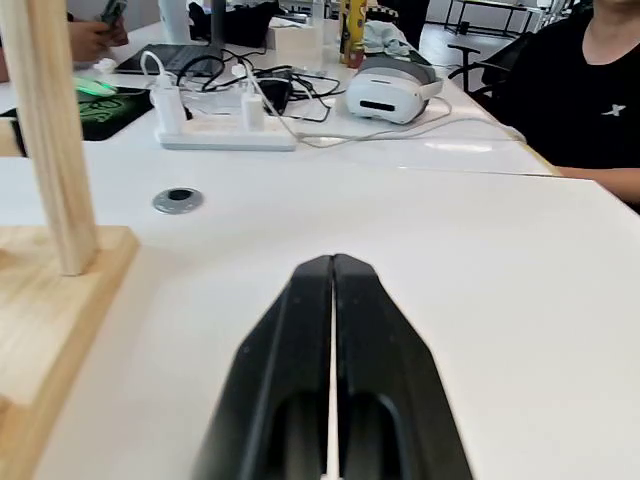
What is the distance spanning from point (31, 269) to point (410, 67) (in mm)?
673

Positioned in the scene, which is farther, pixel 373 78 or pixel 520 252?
pixel 373 78

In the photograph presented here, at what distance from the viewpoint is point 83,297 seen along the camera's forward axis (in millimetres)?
238

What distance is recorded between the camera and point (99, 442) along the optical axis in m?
0.189

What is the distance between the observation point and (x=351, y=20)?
92.9 cm

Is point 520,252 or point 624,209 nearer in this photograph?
point 520,252

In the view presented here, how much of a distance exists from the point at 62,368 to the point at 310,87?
0.754 metres

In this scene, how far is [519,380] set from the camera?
0.763 ft

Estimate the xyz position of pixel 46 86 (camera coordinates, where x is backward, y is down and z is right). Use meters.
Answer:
(-0.189, -0.105, -0.177)

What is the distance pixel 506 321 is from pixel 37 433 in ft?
1.158

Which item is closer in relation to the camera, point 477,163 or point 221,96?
point 477,163

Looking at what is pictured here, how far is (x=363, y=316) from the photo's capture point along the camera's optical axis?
0.066m

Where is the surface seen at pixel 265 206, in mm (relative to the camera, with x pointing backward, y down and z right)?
(-387, -60, -77)

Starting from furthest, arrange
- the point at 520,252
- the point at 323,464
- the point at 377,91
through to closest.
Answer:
the point at 377,91
the point at 520,252
the point at 323,464

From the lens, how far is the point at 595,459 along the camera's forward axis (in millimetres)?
194

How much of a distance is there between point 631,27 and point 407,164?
0.524m

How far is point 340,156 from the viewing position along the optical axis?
0.505 metres

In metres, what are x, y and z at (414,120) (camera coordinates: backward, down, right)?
(-0.648, -0.284, 0.188)

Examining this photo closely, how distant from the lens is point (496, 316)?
27.7 cm

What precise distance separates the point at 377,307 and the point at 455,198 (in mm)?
408

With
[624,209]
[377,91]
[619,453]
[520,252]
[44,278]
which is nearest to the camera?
[619,453]

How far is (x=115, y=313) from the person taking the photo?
0.842 feet

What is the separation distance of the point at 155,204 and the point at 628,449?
0.488 meters
